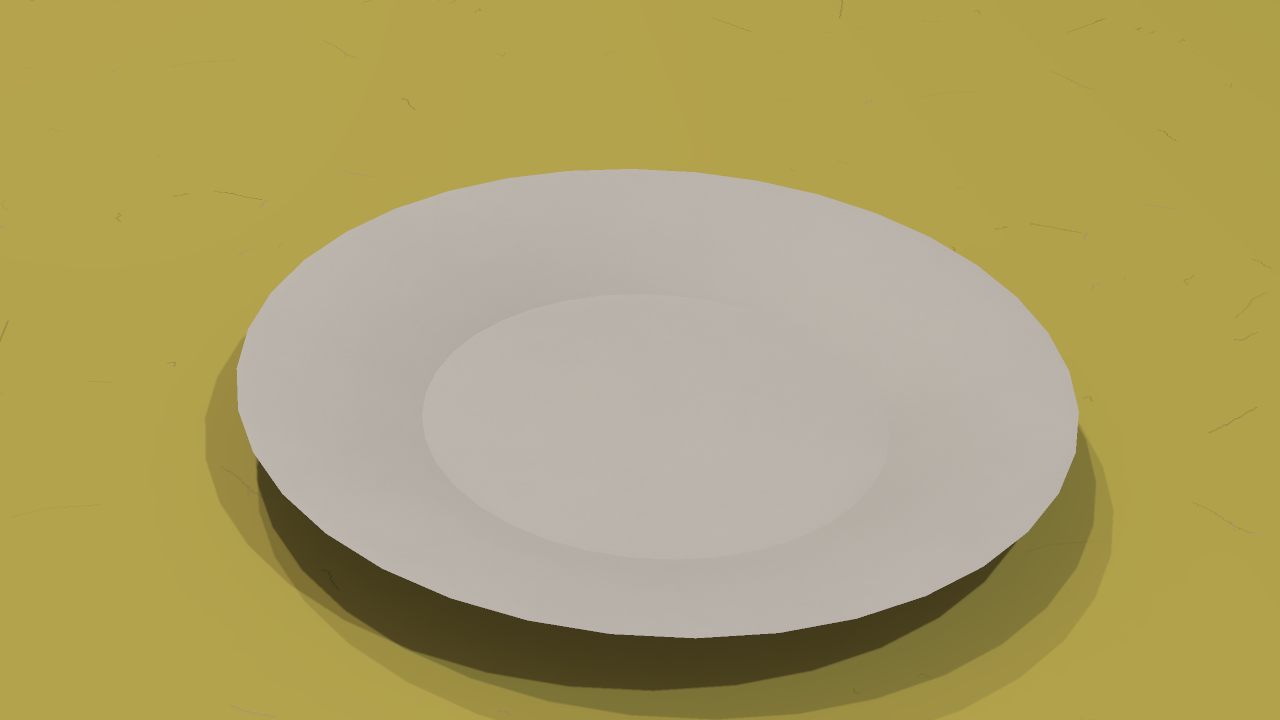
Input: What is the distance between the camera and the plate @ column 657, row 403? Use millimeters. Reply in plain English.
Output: The camera is 511 mm from the plate @ column 657, row 403.
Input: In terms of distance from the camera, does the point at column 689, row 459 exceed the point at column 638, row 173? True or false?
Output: False.
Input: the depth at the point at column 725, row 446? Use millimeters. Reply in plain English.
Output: 499 mm.
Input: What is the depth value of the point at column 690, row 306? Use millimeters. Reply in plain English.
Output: Its depth is about 544 mm.
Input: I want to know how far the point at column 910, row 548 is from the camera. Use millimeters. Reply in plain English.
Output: I'd say 459 mm.
